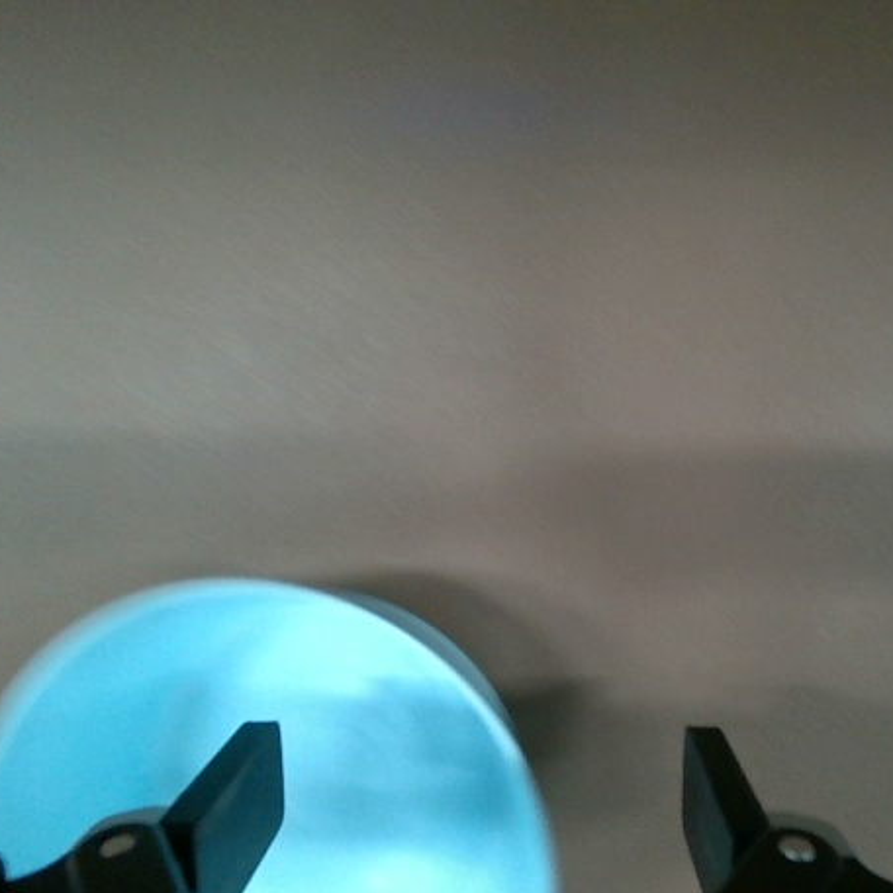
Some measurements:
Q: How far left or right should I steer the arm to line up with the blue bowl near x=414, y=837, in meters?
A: Probably 0.020 m left.
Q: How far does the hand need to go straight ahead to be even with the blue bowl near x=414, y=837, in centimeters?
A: 1.6 cm along the approach axis.
